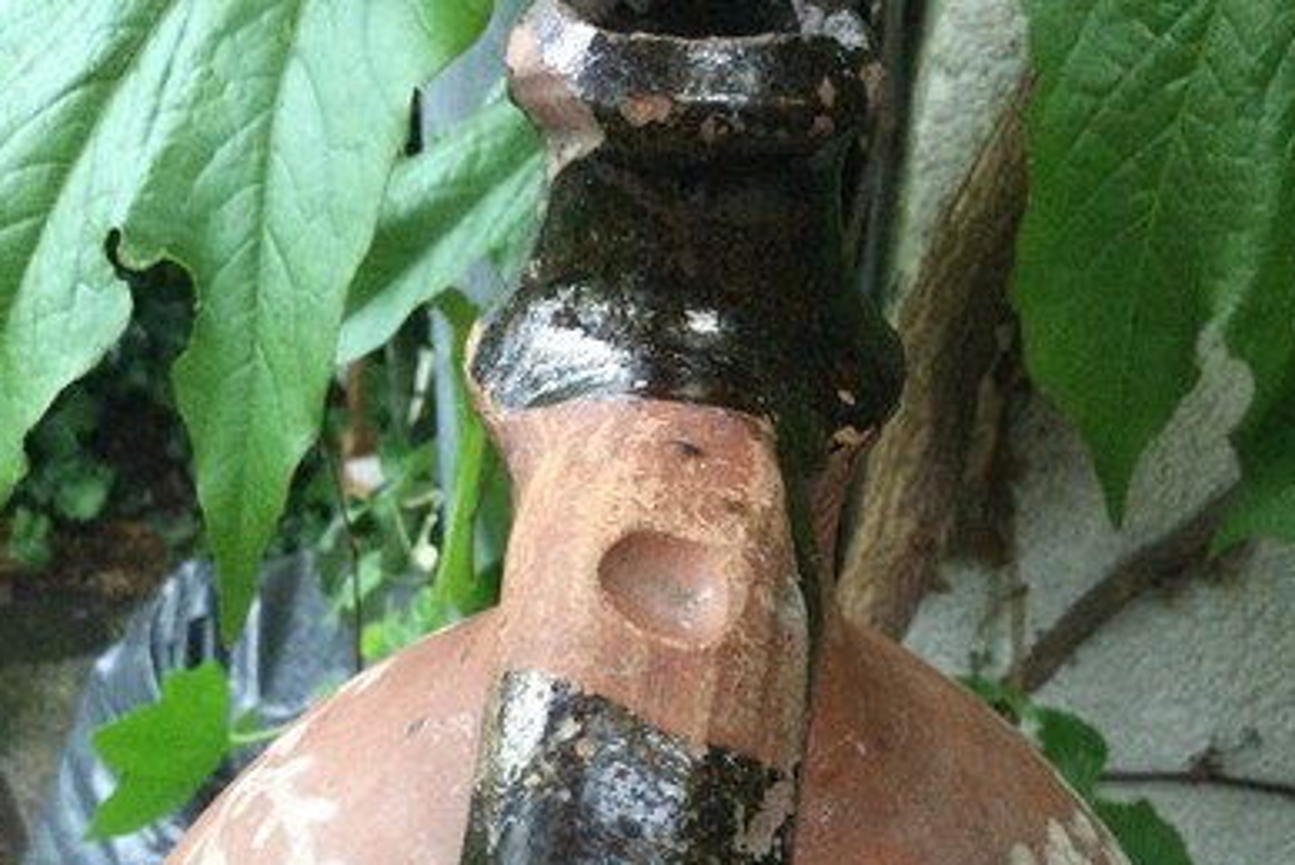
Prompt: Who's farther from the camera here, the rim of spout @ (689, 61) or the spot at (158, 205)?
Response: The spot at (158, 205).

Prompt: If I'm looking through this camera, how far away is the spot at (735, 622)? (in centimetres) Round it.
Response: Around 51 centimetres.

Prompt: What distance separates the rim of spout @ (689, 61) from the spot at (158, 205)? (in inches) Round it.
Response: Around 6 inches.

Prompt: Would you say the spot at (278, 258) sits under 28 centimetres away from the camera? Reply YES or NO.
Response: NO.

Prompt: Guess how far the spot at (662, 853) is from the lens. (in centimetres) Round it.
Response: Around 50 centimetres.

